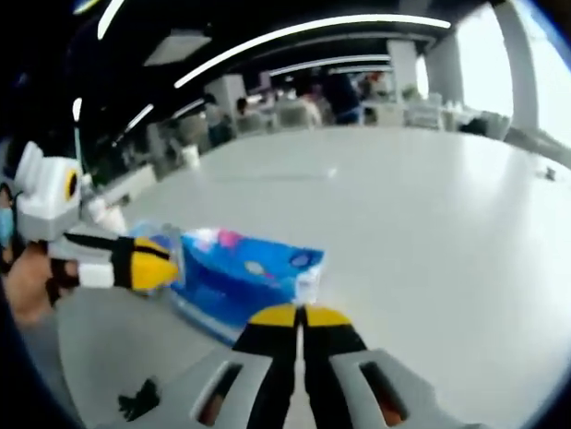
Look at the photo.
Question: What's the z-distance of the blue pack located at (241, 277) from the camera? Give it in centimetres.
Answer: 14.4 centimetres

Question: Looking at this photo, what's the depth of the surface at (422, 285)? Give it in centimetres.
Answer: 13.2 centimetres

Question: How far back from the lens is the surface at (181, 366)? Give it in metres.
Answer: 0.110 metres

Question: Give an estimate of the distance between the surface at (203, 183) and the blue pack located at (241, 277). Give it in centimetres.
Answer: 42.8 centimetres

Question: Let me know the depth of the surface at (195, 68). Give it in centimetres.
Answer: 317.0 centimetres

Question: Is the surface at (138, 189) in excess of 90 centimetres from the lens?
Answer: yes

